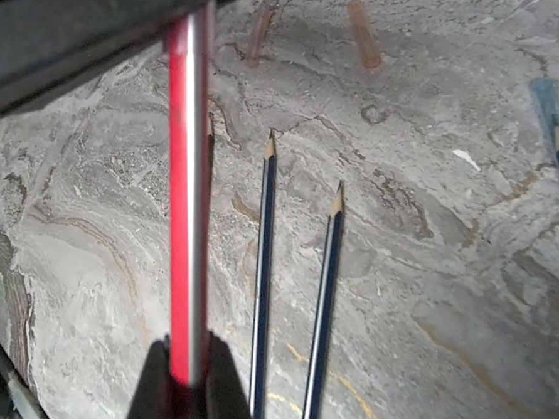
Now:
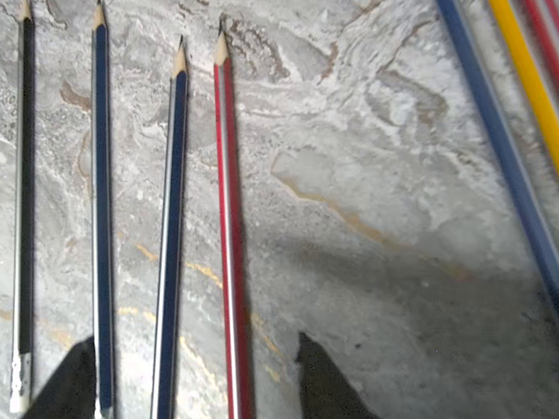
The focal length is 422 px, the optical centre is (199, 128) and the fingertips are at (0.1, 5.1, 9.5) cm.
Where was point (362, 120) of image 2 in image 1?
[497, 292]
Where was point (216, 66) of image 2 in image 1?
[368, 213]
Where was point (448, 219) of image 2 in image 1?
out of view
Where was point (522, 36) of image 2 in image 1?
out of view
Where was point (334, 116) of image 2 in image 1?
[471, 282]
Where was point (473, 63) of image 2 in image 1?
out of view
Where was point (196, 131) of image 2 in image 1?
[346, 263]
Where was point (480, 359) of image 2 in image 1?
out of view
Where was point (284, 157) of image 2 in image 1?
[423, 306]
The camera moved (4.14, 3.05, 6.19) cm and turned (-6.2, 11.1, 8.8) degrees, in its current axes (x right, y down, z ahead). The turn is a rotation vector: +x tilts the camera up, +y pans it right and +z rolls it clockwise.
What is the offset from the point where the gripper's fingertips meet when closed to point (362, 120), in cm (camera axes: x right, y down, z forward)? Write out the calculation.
Match in image 1: (497, 292)
Lens distortion: small, but non-square pixels can throw off triangulation
Depth ≈ 15.1 cm
Right of the camera = (x - centre x) * depth / focal length = (362 - 199) * 15.1 / 422 = 5.8 cm
Down from the camera = (y - centre y) * depth / focal length = (120 - 128) * 15.1 / 422 = -0.3 cm
From the fingertips = (right, down, depth) - fingertips = (5.8, -0.3, 15.1) - (0.1, 5.1, 9.5) = (5.7, -5.4, 5.6) cm
Between the fingers? no
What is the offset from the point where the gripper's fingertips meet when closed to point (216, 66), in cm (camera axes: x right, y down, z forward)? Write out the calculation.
Match in image 1: (368, 213)
Lens distortion: small, but non-square pixels can throw off triangulation
Depth ≈ 17.2 cm
Right of the camera = (x - centre x) * depth / focal length = (216 - 199) * 17.2 / 422 = 0.7 cm
Down from the camera = (y - centre y) * depth / focal length = (66 - 128) * 17.2 / 422 = -2.5 cm
From the fingertips = (right, down, depth) - fingertips = (0.7, -2.5, 17.2) - (0.1, 5.1, 9.5) = (0.6, -7.6, 7.7) cm
Between the fingers? no
